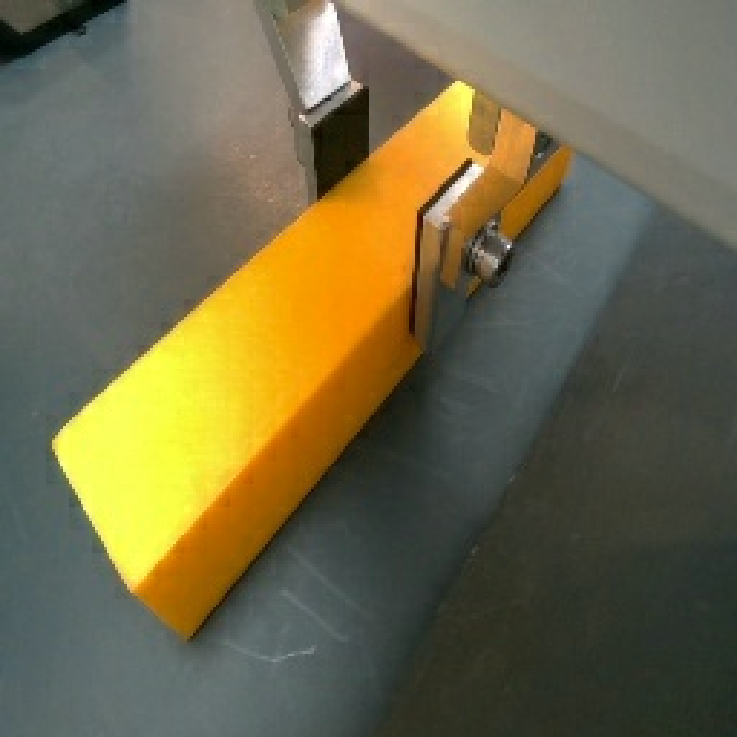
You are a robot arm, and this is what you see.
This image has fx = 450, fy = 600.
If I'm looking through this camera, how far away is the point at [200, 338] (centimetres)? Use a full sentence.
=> Relative to the camera, the point at [200, 338] sits at a depth of 11.4 centimetres.
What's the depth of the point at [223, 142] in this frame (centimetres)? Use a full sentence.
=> In this image, the depth of the point at [223, 142] is roughly 20.2 centimetres.
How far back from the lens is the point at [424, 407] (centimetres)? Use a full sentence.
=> In camera coordinates, the point at [424, 407] has a depth of 15.2 centimetres.
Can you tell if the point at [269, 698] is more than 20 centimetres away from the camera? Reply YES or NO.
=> NO
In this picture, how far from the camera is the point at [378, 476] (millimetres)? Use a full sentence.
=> Relative to the camera, the point at [378, 476] sits at a depth of 141 millimetres.
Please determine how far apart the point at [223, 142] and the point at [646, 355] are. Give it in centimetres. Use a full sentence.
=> In the real scene, the point at [223, 142] and the point at [646, 355] are separated by 17.8 centimetres, point to point.
